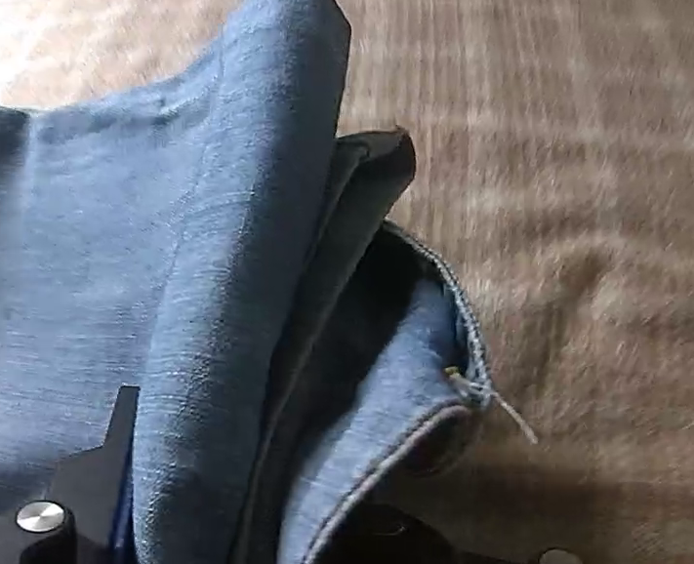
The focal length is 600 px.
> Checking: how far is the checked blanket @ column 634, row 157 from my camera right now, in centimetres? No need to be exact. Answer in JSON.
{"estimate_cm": 22}
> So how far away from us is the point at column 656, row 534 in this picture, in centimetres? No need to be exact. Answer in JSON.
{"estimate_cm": 15}
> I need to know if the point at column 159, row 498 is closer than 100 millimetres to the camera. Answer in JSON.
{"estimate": true}
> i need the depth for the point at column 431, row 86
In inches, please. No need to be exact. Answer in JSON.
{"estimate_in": 9}
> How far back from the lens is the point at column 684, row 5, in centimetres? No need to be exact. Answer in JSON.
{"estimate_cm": 26}
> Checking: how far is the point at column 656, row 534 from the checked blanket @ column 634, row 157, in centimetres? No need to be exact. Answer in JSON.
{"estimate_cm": 14}
